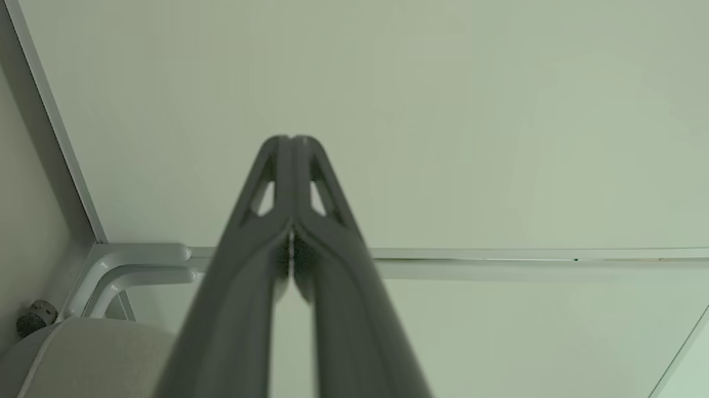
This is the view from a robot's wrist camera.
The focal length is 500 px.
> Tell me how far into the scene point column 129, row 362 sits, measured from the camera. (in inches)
27.5 inches
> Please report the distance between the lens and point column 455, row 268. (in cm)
92.9 centimetres
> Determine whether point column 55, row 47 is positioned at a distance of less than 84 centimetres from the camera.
Yes
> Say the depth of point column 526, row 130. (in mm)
746 millimetres
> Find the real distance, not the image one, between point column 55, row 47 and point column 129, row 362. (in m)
0.461 metres
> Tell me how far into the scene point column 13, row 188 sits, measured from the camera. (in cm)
72.3 centimetres
